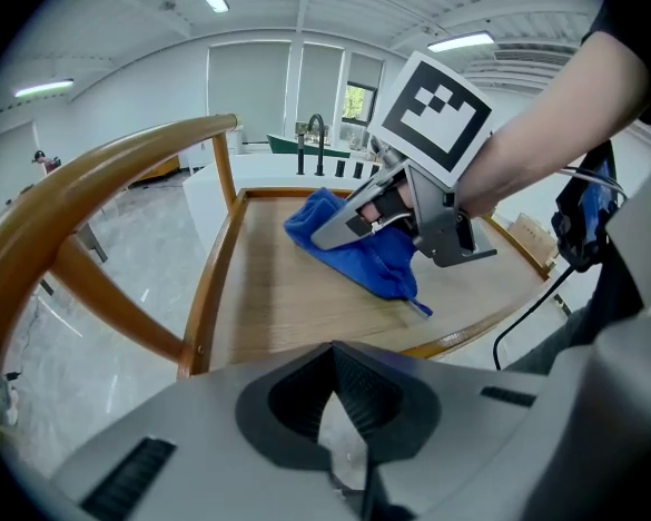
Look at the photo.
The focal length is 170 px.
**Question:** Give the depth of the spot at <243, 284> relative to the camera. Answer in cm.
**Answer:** It's roughly 15.8 centimeters from the lens.

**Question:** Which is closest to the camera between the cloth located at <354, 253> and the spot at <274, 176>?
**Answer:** The cloth located at <354, 253> is nearer the lens.

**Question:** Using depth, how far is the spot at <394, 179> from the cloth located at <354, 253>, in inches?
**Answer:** They're about 3.2 inches apart.

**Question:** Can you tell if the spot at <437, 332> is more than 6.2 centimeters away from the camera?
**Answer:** Yes

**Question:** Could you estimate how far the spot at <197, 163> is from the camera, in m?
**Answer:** Roughly 2.470 meters from the viewpoint.

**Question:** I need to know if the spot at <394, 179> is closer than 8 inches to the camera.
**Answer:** Yes

